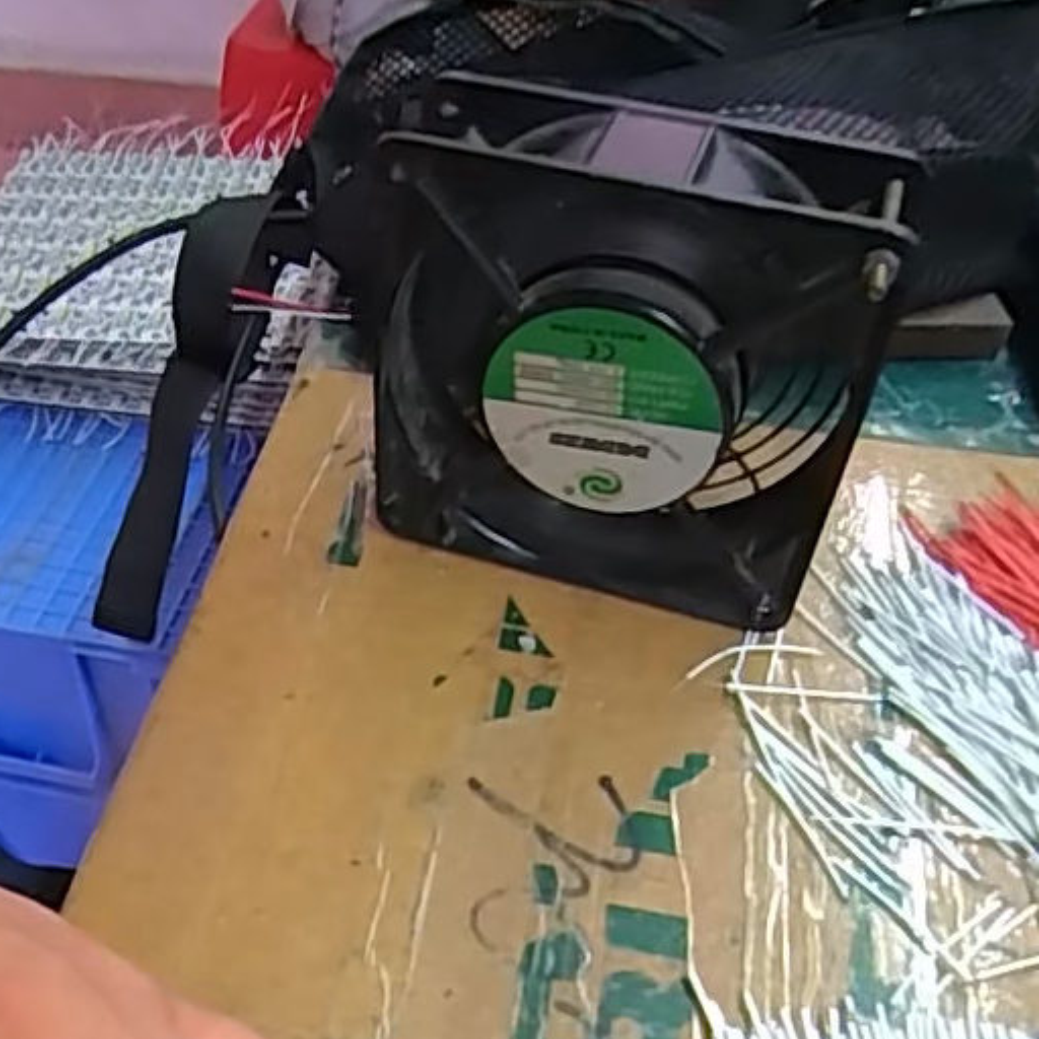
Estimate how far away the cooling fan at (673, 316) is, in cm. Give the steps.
Endpoints: (376, 154), (907, 260)
True size ≈ 14.0 cm
Size in pixels = √((907 − 376)² + (260 − 154)²) = 541 px
Focal length ≈ 1140 px
Depth = focal length × true size ÷ size in pixels = 1140 × 14.0 ÷ 541 = 29.5 cm
